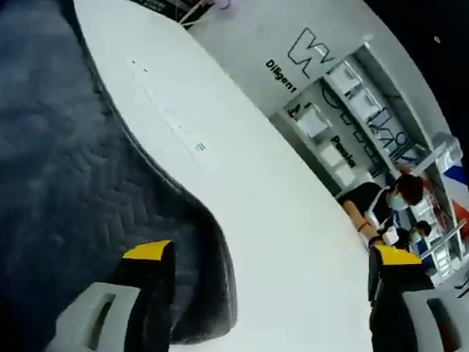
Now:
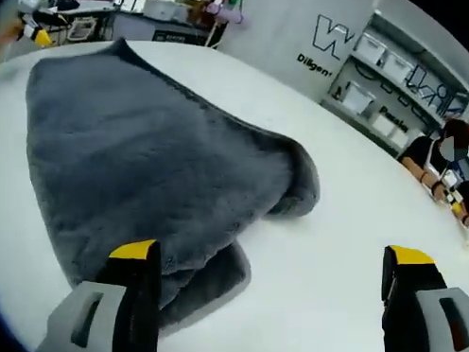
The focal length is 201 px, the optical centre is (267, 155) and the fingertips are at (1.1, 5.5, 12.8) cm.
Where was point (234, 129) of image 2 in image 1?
[131, 166]
